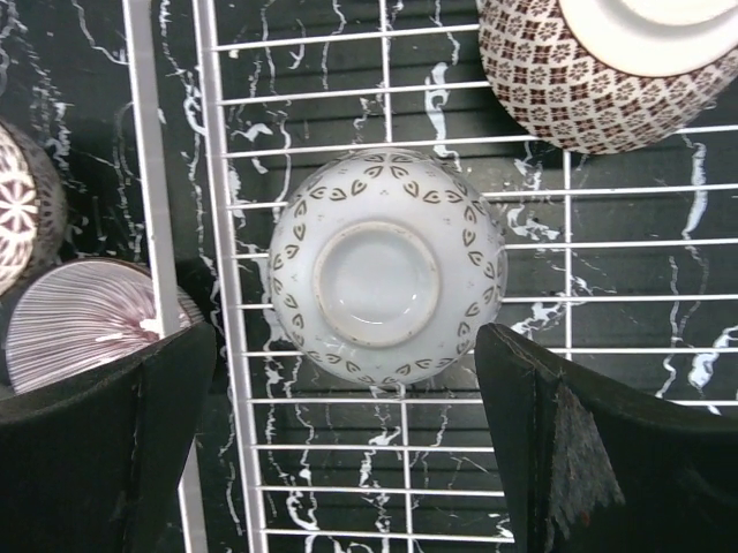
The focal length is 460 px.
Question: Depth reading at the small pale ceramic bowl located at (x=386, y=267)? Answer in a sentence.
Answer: The image puts the small pale ceramic bowl located at (x=386, y=267) at a depth of 172 mm.

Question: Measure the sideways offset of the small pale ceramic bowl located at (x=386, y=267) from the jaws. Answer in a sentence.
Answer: Relative to the jaws, the side-to-side position of the small pale ceramic bowl located at (x=386, y=267) is 15 mm to the right.

